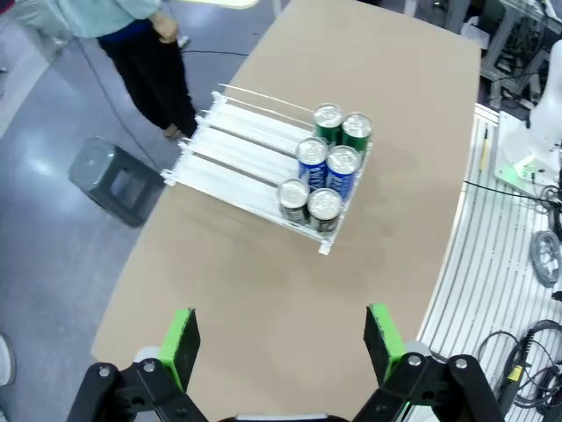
The dispenser at pixel column 236, row 154 and the small grey stool at pixel column 113, row 180 are 3.2 ft apart.
The range from the camera to the small grey stool at pixel column 113, row 180 is 4.4 ft.
In camera coordinates, the dispenser at pixel column 236, row 154 has a depth of 2.2 ft.
The spot at column 149, row 175 has a depth from the camera of 5.1 ft.
